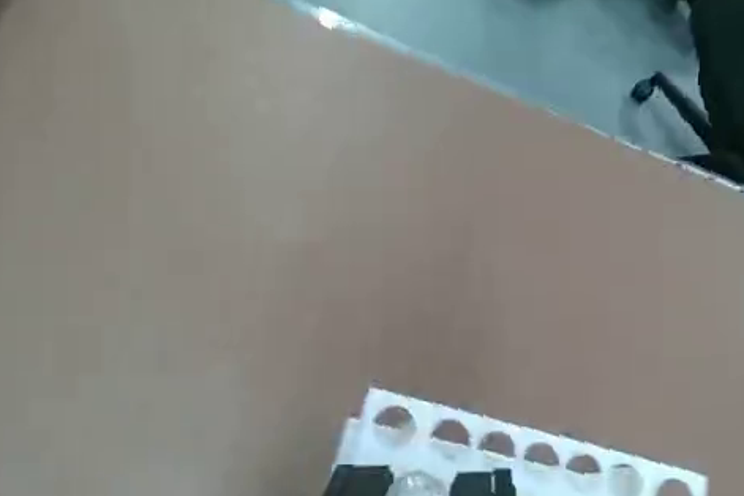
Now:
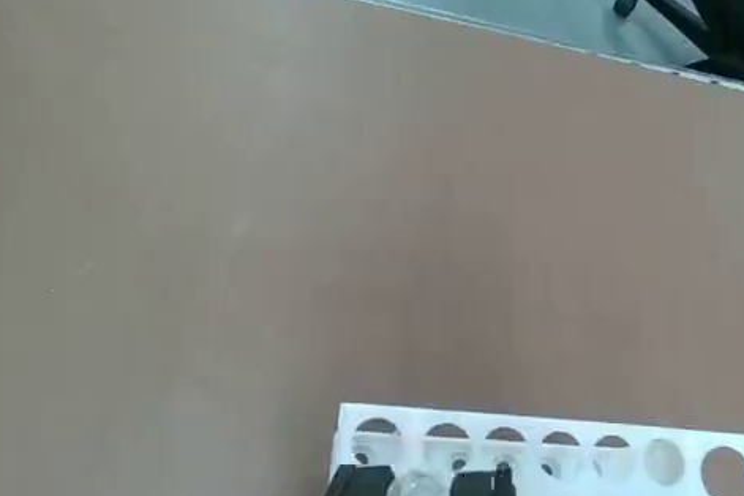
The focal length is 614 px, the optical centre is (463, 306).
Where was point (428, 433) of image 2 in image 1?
[434, 431]
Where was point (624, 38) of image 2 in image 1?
[637, 123]
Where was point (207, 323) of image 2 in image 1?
[252, 312]
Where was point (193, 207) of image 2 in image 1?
[254, 212]
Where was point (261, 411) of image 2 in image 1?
[286, 395]
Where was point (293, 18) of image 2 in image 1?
[362, 67]
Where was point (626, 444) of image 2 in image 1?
[596, 464]
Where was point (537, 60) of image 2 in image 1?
[562, 136]
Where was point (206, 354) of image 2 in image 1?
[246, 338]
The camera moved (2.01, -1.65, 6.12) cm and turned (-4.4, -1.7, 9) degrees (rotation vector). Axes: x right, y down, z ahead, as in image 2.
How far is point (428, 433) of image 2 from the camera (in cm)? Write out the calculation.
Match in image 1: (434, 431)
Lens distortion: small
Corrected for the turn = (434, 431) rotated by (4.4, 1.7, -9) degrees = (468, 384)
Parallax in y = 384 - 433 = -49 px
Pixels from centre = 384 - 306 = 78 px
Depth = (focal length · move down - pixels from centre · move ahead) / parallax = (614 · (-1.65) - 78 · 6.12) / (-49) = (-1013.1 - 477.36) / (-49) = -1490.46 / (-49) = 30.4 cm
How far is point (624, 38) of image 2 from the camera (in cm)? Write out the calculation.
Match in image 1: (637, 123)
Lens distortion: small
Corrected for the turn = (637, 123) rotated by (4.4, 1.7, -9) degrees = (626, 41)
Parallax in y = 41 - 38 = 3 px, too small to triangulate
Estimated depth ≈ 158.2 cm
